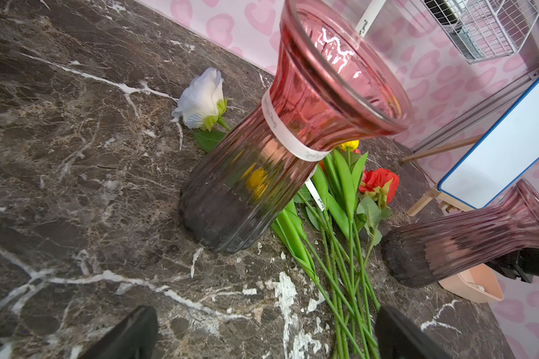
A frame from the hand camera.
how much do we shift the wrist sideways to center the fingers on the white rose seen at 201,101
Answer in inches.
3.1 inches to the left
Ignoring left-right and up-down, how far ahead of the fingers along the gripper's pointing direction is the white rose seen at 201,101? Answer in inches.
9.1 inches
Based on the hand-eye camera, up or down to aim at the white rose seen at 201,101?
up
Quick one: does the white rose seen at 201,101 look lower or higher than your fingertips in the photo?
higher
